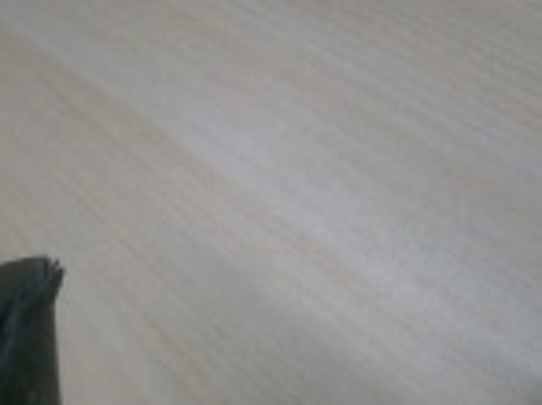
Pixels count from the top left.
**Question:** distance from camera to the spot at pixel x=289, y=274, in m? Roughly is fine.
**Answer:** Roughly 0.14 m.

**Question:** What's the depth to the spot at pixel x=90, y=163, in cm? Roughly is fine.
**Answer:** The camera is 16 cm from the spot at pixel x=90, y=163.

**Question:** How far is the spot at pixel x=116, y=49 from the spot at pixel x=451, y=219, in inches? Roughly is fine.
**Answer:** approx 3 in

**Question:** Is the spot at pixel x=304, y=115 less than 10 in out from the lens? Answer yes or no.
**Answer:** Yes.

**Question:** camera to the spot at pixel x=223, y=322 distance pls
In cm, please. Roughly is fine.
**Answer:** It's roughly 14 cm from the lens.

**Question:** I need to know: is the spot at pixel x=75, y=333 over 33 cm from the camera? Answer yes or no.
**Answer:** No.

